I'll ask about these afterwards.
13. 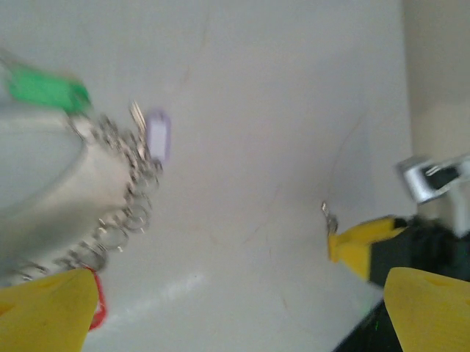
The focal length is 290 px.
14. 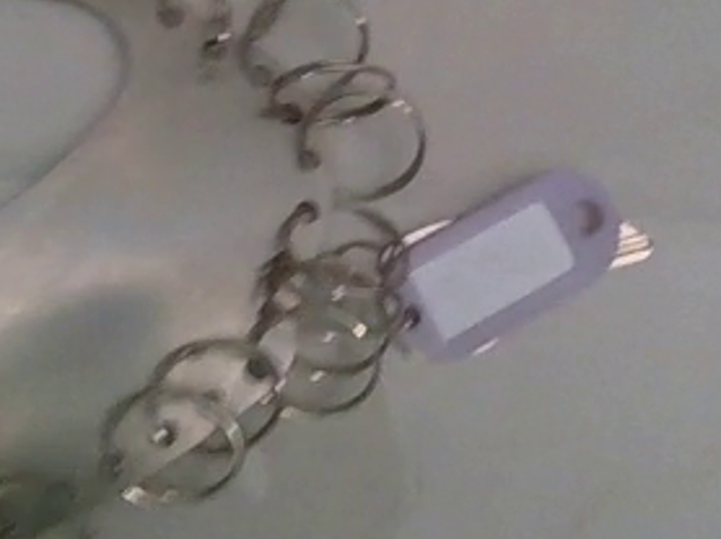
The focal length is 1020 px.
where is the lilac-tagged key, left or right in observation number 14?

right

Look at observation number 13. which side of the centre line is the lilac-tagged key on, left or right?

left

